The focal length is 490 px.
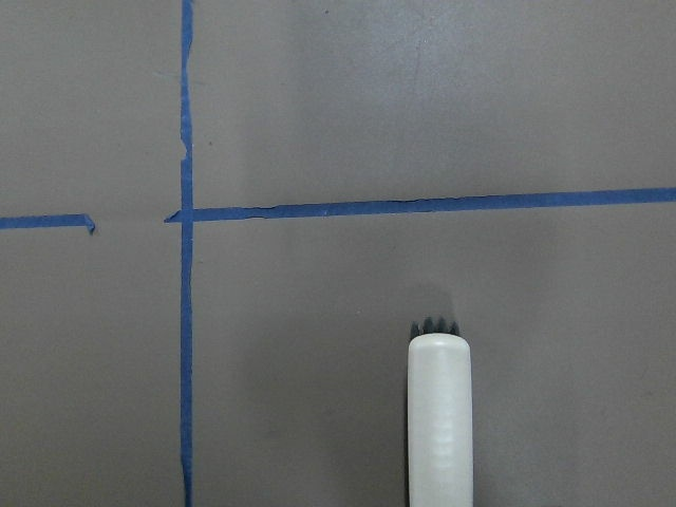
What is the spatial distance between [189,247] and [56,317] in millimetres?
131

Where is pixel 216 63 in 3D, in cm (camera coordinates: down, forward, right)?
(-15.3, 39.6, -10.0)

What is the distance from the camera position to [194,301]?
39.1 cm

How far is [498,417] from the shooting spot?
354 mm

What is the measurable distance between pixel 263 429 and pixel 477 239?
0.219 meters

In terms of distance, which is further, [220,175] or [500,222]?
[220,175]

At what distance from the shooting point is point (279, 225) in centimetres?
38.3

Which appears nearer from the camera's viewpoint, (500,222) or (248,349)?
(500,222)

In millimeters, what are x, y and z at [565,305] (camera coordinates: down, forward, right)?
(39, 351, 162)

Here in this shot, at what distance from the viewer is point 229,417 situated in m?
0.383

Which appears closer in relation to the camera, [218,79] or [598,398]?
[598,398]

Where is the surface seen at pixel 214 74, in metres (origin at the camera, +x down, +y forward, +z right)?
(-0.144, 0.396, -0.101)

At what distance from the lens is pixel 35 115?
418 mm

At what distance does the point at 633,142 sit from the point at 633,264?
0.088 metres

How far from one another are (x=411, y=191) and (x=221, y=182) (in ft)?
0.496

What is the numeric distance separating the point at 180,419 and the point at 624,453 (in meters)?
0.331

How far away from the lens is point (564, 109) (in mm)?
355

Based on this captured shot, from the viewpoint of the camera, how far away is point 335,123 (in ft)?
1.247

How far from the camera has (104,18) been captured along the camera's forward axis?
16.23 inches

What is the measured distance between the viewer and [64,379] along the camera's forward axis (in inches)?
15.93

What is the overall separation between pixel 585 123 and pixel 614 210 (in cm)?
6.7
